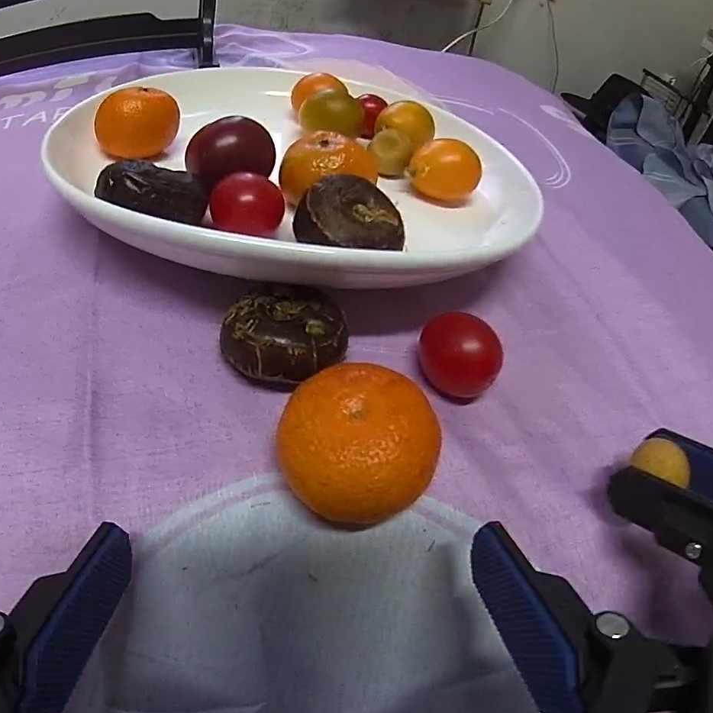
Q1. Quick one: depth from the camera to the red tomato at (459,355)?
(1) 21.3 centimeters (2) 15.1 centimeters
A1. (2) 15.1 centimeters

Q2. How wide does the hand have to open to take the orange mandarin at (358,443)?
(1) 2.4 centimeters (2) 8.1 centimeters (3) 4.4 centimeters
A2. (3) 4.4 centimeters

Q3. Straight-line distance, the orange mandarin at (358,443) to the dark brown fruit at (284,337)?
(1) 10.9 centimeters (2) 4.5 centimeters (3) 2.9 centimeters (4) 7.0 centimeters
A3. (2) 4.5 centimeters

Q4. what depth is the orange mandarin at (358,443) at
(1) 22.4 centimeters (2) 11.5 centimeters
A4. (2) 11.5 centimeters

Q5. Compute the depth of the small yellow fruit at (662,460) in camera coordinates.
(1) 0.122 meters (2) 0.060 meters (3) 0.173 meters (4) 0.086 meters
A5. (1) 0.122 meters

